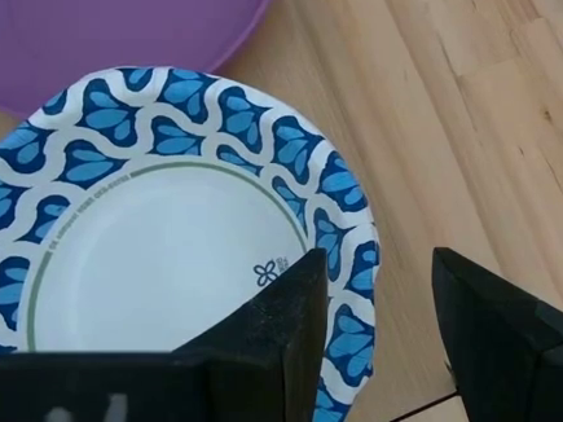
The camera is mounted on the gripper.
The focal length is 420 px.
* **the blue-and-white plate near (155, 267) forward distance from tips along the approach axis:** 3in
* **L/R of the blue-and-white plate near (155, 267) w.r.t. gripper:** left
